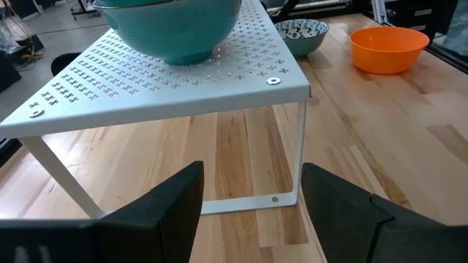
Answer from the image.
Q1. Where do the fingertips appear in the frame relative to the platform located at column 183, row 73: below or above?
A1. Below.

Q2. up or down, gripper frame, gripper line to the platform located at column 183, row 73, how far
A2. Up 3.6 cm.

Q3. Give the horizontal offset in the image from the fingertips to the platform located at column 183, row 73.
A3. Left 5.3 cm.

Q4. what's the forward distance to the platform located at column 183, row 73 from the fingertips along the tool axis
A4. ~9.8 cm.

